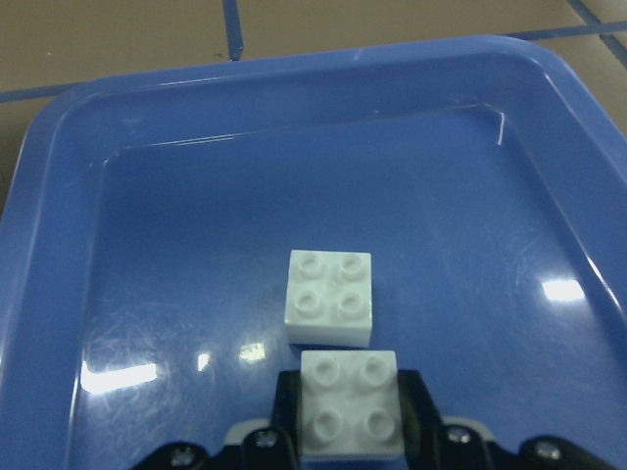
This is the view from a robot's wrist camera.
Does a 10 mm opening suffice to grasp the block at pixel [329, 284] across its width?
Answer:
nope
